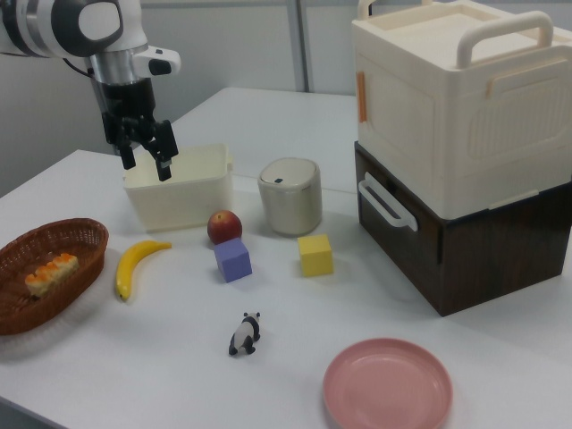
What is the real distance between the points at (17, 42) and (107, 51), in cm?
11.8
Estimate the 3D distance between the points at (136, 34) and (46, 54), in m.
0.132
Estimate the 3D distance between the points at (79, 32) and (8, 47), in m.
0.124
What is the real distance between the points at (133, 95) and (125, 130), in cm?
7.8
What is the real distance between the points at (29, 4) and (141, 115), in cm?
21.8
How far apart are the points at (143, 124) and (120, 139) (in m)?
0.073
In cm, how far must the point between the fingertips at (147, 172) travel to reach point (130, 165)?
4.4
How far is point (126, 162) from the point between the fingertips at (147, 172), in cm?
4.6
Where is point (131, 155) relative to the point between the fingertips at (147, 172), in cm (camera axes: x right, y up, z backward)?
-3.2, 3.3, -1.7
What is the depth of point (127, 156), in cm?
94.1
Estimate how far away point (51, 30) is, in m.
0.682
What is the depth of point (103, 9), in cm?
71.4
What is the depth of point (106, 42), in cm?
74.0
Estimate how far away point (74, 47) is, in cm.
70.3
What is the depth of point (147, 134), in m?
0.865
